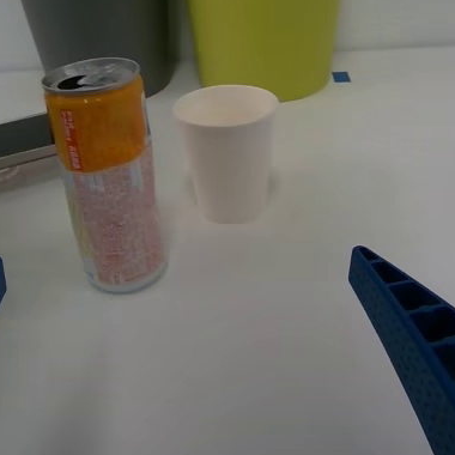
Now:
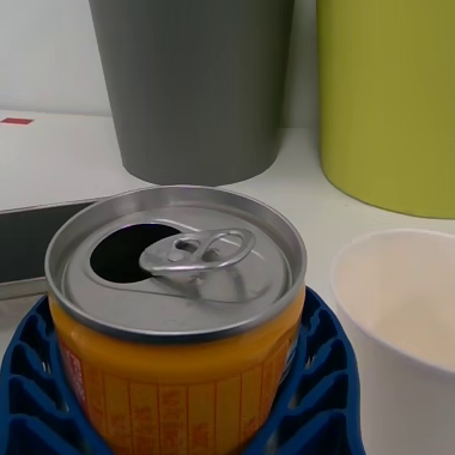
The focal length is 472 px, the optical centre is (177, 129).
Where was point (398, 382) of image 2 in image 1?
[200, 142]
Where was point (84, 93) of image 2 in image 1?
[12, 53]
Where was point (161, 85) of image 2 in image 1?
[76, 33]
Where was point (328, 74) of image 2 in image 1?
[193, 14]
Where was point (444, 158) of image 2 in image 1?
[269, 61]
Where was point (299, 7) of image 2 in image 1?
out of view
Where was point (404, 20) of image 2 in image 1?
out of view
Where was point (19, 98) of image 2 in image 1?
out of view
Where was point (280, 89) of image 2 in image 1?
[165, 29]
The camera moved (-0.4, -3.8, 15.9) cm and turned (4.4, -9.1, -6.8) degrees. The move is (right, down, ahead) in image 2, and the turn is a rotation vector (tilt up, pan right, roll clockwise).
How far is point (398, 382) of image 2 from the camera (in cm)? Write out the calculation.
Same point in image 1: (200, 142)
Lens distortion: small
With the camera's turn undone = (200, 142) rotated by (-4.4, 9.1, 6.8) degrees = (273, 186)
Shift in y = 186 − 382 = -196 px
Pixels from centre = 186 − 129 = 57 px
Depth = (focal length × move down − pixels from centre × move ahead) / shift = (472 × (-3.8) − 57 × 15.9) / (-196) = (-1793.6 − 906.3) / (-196) = -2699.9 / (-196) = 13.8 cm
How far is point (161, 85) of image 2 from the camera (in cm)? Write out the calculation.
Same point in image 1: (76, 33)
Lens distortion: small
With the camera's turn undone = (76, 33) rotated by (-4.4, 9.1, 6.8) degrees = (163, 65)
Shift in y = 65 − 85 = -20 px
Pixels from centre = 65 − 129 = -64 px
Depth = (focal length × move down − pixels from centre × move ahead) / shift = (472 × (-3.8) − (-64) × 15.9) / (-20) = (-1793.6 − (-1017.6)) / (-20) = -776 / (-20) = 38.8 cm
